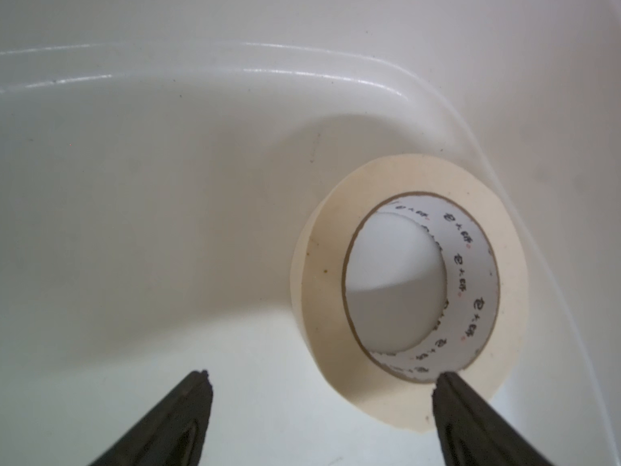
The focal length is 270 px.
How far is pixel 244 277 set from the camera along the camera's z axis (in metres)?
0.136

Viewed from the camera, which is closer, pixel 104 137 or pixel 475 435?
pixel 475 435

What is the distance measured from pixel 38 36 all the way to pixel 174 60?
0.051 m

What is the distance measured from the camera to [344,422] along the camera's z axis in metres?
0.139

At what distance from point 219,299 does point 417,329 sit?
0.109 meters

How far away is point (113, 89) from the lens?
0.432 feet

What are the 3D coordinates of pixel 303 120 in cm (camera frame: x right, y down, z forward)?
(-0.3, -5.8, 15.0)

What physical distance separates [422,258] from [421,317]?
0.032 metres

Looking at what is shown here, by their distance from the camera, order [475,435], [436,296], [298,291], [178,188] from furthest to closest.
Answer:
[436,296], [178,188], [298,291], [475,435]

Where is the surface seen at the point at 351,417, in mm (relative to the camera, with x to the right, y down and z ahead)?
(22, 90, 140)

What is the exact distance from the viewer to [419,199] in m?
0.132

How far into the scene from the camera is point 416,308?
153 millimetres

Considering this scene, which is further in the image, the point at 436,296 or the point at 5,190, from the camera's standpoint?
the point at 436,296

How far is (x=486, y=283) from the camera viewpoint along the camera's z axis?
5.21 inches

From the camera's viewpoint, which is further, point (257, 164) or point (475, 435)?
point (257, 164)

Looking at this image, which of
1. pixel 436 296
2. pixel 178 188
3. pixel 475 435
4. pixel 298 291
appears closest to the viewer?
pixel 475 435

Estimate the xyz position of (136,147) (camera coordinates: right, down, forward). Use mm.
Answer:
(-82, -38, 133)

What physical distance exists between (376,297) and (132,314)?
0.119 meters

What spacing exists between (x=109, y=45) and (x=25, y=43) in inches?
1.23

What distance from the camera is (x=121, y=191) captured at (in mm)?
130

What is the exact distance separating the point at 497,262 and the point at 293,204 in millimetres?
106

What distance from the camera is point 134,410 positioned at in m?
0.121

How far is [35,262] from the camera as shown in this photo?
12.0cm
